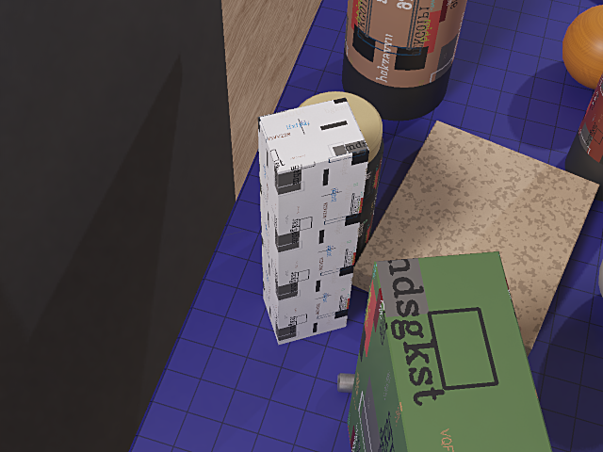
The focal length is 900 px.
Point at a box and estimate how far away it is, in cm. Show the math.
Pixel: (485, 214)
Endpoints: (392, 200), (564, 270)
Size in the image = √((564 − 392)² + (270 − 200)²) = 186 px
Actual size ≈ 13.0 cm
Depth = focal length × actual size / size in the image = 900 × 13.0 / 186 = 62.9 cm
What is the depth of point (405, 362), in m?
0.390
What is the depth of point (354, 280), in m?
0.637
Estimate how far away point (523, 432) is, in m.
0.373
